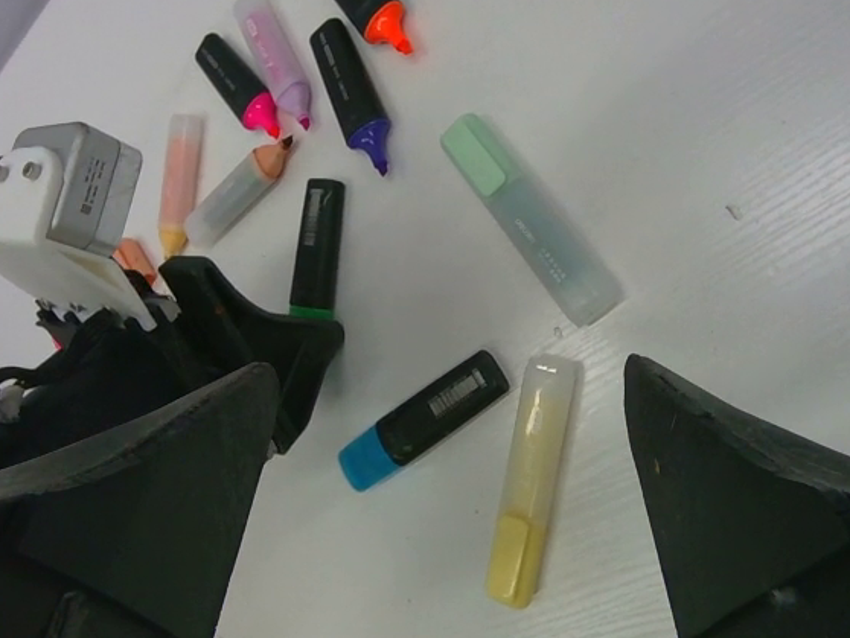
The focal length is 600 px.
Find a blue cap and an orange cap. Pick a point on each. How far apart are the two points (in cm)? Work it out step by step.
Blue cap: pixel (366, 462), depth ≈ 31.5 cm
Orange cap: pixel (383, 28), depth ≈ 31.5 cm
Gap in the image plane ≈ 22.8 cm
Depth gap = 31.5 - 31.5 = 0.0 cm
Straight-line distance = sqrt(gap in the image plane^2 + depth gap^2) = sqrt(22.8^2 + 0.0^2) = 22.8 cm
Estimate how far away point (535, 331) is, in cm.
28.7
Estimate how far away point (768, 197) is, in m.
0.240
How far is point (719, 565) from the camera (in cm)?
9.4
